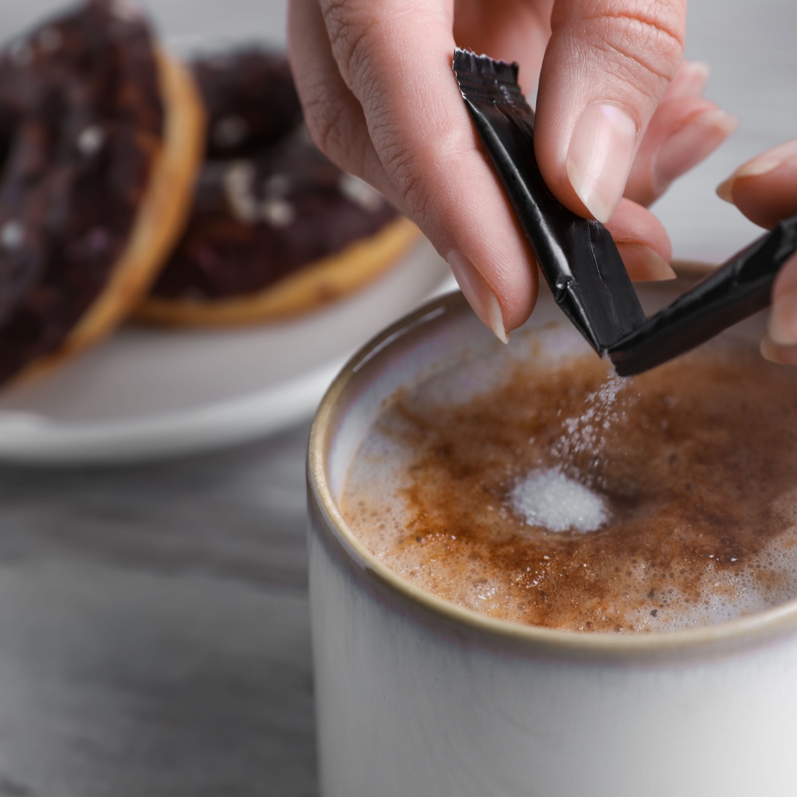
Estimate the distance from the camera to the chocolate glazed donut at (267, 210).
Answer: 28.6 cm
